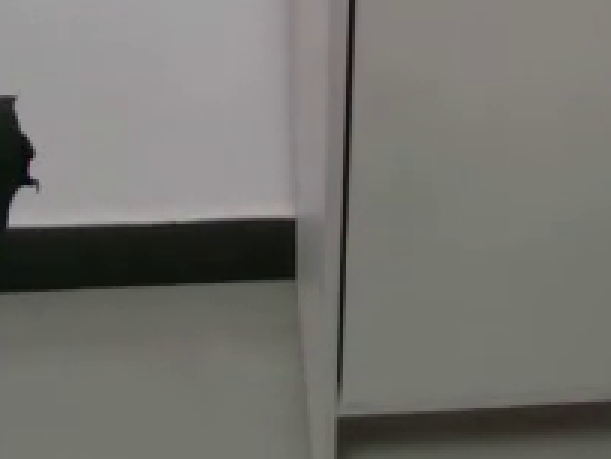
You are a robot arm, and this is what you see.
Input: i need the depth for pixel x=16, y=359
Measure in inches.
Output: 29.5
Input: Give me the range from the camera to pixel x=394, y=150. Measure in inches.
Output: 17.6
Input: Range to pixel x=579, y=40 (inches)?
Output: 16.6
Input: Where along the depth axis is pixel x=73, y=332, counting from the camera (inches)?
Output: 30.2
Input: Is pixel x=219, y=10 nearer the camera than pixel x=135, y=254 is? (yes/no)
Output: Yes.
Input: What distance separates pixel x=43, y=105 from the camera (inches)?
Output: 27.5
